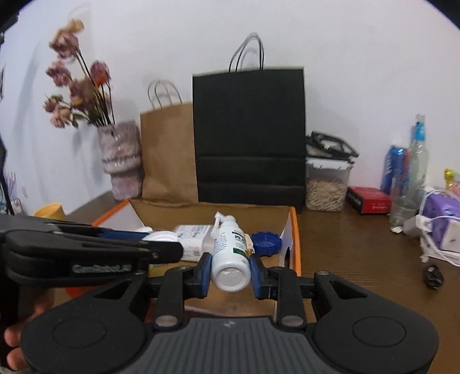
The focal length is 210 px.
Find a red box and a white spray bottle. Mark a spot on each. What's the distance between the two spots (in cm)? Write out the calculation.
Red box: pixel (368, 200), depth ≈ 43.1 cm
White spray bottle: pixel (230, 270), depth ≈ 12.0 cm
Offset in the image plane ≈ 32.9 cm
Depth offset = 43.1 - 12.0 = 31.1 cm
Straight-line distance = √(offset in the image plane² + depth offset²) = √(32.9² + 31.1²) = 45.3 cm
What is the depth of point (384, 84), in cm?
38.5
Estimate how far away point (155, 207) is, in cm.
41.3
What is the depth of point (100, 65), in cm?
37.6
